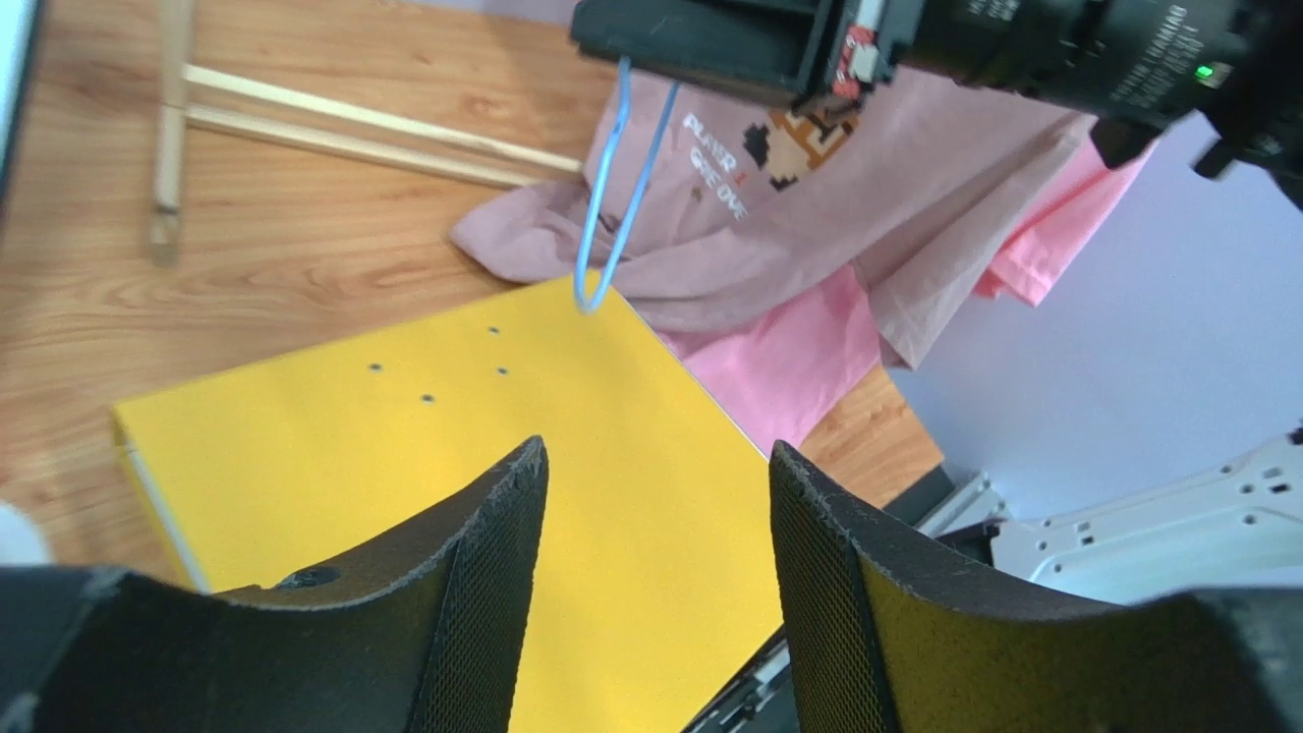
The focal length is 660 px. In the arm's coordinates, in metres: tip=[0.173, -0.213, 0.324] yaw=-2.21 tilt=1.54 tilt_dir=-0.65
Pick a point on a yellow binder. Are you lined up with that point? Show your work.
Yellow binder: at (287, 454)
Going straight down, the gripper lands at: (372, 707)
Gap right in the picture ~ -0.083 m
Gap up in the picture ~ 0.090 m
Picture right, in the arm's axes = (cos(yaw), sin(yaw)) = (cos(-2.21), sin(-2.21)) = (-0.597, -0.803)
Picture up, in the arm's axes = (-sin(yaw), cos(yaw)) = (0.803, -0.597)
Move = gap right * picture right + gap up * picture up = -0.083 * (-0.597, -0.803) + 0.090 * (0.803, -0.597) = (0.122, 0.013) m
Goal = tip + move = (0.173, -0.213) + (0.122, 0.013) = (0.295, -0.200) m
Distance to move = sqrt(0.122**2 + 0.013**2) = 0.123 m
Lined up (within 0.02 m)? 0.123 >= 0.02, so no
